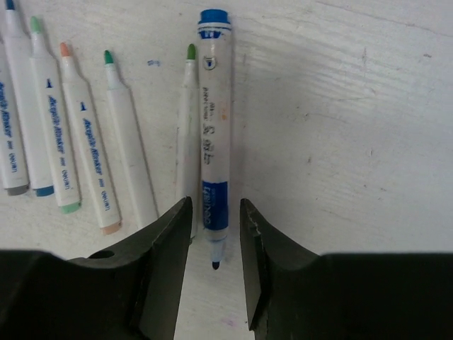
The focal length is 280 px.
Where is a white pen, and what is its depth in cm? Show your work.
Position in the image: (122, 111)
Edges: (117, 140), (139, 135)
Size in the image = sqrt((139 - 117)^2 + (140 - 135)^2) = 23 px
Physical size: about 1.2 cm
Depth = focal length * physical size / size in the image = 280 * 1.2 / 23 = 14.6 cm
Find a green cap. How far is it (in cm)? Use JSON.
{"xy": [191, 51], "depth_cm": 13.6}
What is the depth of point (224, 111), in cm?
13.7
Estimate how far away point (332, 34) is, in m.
0.126
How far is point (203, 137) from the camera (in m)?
0.142
